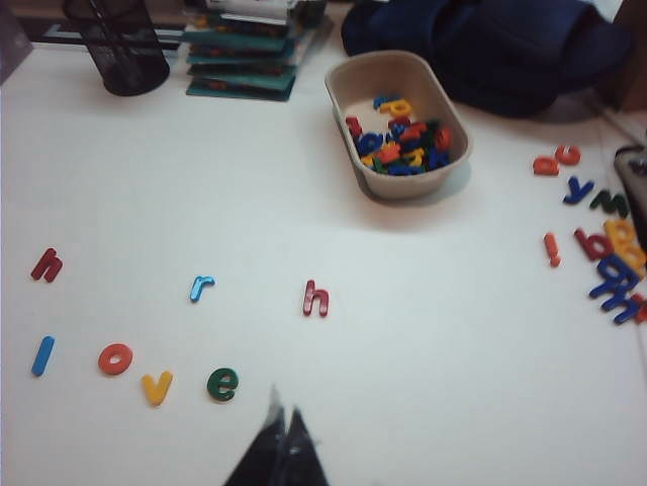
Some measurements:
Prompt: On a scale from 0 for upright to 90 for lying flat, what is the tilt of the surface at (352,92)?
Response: 13°

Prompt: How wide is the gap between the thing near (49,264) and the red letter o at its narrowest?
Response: 9.7 cm

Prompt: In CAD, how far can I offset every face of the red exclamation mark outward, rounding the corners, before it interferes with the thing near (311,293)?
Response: 19.5 cm

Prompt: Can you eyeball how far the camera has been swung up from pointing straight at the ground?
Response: 36°

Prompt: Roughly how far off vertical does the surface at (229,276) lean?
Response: 90°

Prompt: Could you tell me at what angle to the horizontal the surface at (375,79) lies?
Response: 73°

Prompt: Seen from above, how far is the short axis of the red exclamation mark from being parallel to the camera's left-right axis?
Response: 8°

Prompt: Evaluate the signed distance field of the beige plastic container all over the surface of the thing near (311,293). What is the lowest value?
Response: 9.9 cm

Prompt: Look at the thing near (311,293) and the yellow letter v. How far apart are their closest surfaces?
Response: 11.2 cm

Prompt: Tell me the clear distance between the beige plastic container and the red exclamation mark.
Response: 9.5 cm

